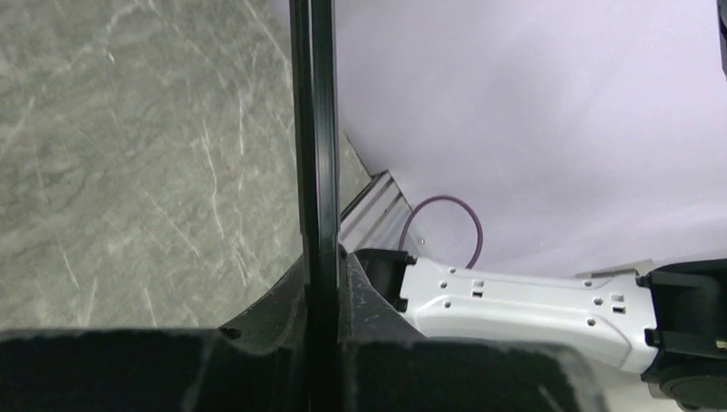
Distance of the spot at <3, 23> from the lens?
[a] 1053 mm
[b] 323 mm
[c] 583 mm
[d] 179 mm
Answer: [b] 323 mm
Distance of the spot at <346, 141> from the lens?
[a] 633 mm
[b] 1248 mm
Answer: [a] 633 mm
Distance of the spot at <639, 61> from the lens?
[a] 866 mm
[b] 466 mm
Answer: [b] 466 mm
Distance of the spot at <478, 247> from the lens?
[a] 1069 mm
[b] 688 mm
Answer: [b] 688 mm
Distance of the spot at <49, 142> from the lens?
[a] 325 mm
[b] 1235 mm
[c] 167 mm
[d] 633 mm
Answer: [a] 325 mm
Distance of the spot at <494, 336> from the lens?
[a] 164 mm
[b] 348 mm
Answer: [b] 348 mm
